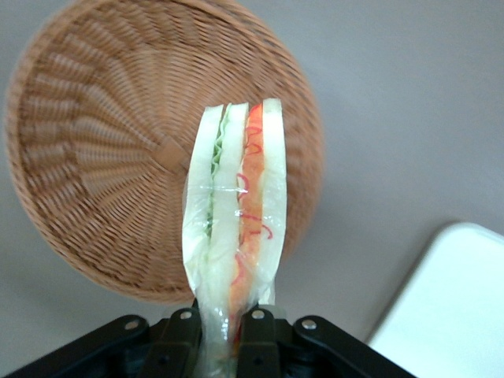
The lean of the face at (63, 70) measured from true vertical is 32°.
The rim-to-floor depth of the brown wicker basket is 4.8 cm.
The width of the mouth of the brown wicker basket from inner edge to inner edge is 27.8 cm.
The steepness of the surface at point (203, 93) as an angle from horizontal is 1°.
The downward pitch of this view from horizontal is 77°.
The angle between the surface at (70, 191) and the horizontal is 59°.
